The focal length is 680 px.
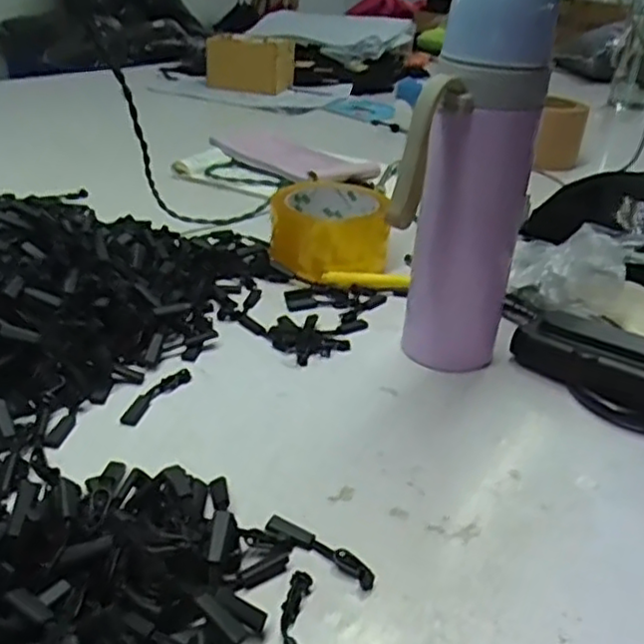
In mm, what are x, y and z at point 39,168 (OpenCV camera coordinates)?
(-501, -271, 1211)

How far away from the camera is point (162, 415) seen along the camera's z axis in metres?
0.40

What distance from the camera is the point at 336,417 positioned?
406mm

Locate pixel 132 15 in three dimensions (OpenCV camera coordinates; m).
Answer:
(-0.710, -1.145, 2.551)

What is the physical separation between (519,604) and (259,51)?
108.4 centimetres

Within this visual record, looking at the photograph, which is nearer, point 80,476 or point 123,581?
point 123,581

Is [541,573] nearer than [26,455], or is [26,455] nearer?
[541,573]

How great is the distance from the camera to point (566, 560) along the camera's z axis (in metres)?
0.33

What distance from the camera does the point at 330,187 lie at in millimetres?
613

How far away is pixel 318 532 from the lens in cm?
32.7

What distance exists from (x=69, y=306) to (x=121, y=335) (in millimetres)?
37

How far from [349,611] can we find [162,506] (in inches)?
3.80

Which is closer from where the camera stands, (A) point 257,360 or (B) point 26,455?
(B) point 26,455

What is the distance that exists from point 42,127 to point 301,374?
3.085ft

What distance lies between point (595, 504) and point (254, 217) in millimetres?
429

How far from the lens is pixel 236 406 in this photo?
1.370ft

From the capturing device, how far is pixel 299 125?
41.58 inches

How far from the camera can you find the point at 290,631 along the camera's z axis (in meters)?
0.28

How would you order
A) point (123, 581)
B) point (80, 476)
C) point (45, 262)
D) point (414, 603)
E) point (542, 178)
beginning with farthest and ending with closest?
1. point (542, 178)
2. point (45, 262)
3. point (80, 476)
4. point (414, 603)
5. point (123, 581)

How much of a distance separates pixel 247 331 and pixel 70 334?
0.412 feet

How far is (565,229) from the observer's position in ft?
2.12

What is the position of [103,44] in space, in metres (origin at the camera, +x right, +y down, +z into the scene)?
(-0.710, -0.901, 2.215)

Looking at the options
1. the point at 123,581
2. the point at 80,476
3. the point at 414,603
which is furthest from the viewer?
the point at 80,476
